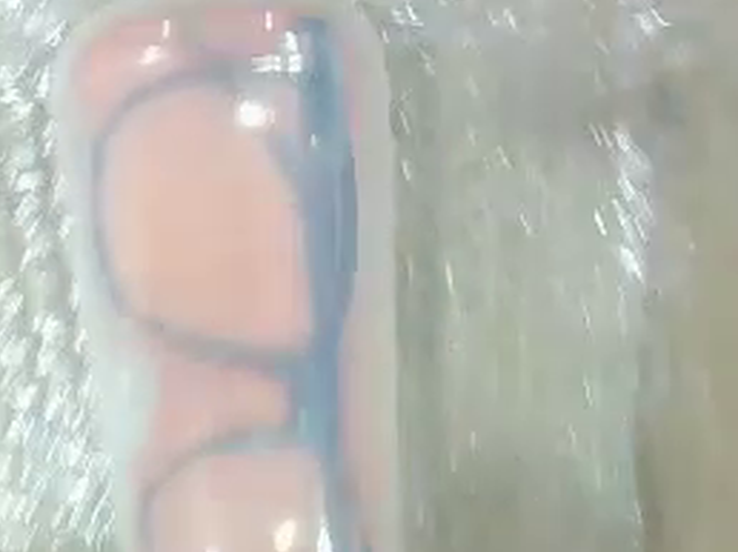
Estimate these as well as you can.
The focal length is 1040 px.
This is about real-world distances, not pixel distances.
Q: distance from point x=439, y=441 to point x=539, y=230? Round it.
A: About 5 cm
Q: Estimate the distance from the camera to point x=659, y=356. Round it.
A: About 23 cm
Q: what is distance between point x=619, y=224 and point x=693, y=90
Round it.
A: About 4 cm
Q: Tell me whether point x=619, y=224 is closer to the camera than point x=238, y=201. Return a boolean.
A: False
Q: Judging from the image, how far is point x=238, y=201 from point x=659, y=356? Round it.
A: About 10 cm
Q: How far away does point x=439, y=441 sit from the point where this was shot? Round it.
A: About 23 cm
